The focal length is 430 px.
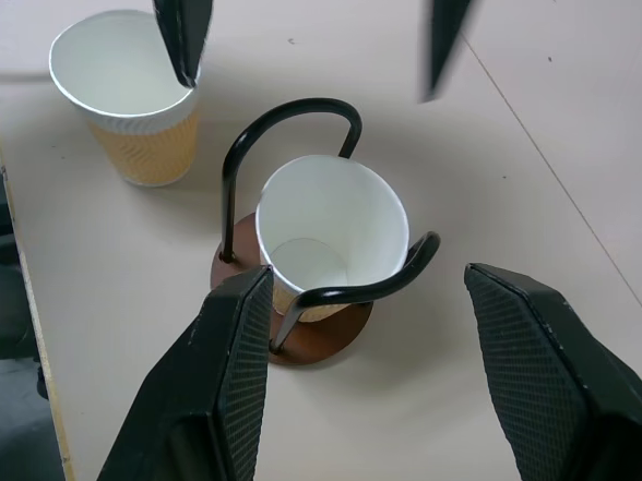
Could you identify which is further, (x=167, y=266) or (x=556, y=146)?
(x=556, y=146)

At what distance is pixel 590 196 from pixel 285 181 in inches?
11.61

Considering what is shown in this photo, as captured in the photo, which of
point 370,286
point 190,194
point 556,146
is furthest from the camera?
point 556,146

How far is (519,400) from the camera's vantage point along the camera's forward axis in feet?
0.256

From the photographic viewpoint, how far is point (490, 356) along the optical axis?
93mm

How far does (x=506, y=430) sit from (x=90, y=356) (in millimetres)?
235

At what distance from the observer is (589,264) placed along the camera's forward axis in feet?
1.125

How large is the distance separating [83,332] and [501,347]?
0.792ft

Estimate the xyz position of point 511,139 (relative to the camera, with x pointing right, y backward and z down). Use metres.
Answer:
(0.170, -0.380, -0.091)

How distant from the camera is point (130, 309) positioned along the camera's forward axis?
0.260m

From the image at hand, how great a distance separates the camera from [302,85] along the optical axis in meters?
0.350

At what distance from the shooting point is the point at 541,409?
0.230 feet

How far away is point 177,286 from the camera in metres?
0.270

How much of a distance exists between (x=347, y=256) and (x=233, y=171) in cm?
12.2

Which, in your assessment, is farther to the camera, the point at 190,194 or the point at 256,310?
the point at 190,194

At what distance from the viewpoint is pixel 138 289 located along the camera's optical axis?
0.265 m

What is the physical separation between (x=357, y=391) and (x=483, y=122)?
25.9 centimetres

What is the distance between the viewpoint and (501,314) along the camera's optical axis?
8.5 centimetres

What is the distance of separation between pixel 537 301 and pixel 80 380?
248 mm

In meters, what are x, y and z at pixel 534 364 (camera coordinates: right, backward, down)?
(0.036, -0.072, 0.021)

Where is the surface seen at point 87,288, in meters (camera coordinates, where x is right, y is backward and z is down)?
(-0.141, -0.260, 0.029)

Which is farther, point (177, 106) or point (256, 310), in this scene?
point (177, 106)

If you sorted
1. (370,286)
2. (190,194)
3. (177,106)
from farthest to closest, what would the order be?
(190,194) > (177,106) > (370,286)
